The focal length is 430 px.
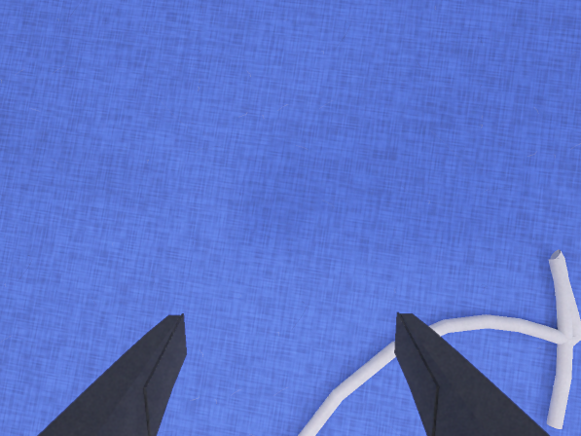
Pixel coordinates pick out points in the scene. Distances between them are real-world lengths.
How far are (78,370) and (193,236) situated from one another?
9.4 cm

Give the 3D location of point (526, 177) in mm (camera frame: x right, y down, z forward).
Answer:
(121, -21, 223)

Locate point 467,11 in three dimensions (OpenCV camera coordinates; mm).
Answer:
(94, -110, 232)

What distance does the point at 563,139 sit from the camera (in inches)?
8.80

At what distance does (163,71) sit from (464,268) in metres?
0.193

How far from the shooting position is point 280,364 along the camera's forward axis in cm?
22.3

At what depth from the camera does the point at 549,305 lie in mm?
217

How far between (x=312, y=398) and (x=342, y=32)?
0.194m

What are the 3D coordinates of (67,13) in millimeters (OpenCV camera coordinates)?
(-127, -117, 246)

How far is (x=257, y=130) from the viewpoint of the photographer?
0.766 ft

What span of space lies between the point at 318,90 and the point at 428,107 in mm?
59

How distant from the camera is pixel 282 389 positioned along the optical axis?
0.727 ft

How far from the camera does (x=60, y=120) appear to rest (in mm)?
241

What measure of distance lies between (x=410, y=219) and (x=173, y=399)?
0.155m

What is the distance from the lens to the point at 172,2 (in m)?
0.242

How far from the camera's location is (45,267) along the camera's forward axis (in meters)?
0.234

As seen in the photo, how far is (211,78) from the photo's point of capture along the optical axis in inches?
9.35

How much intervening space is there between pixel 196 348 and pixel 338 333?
2.95 inches
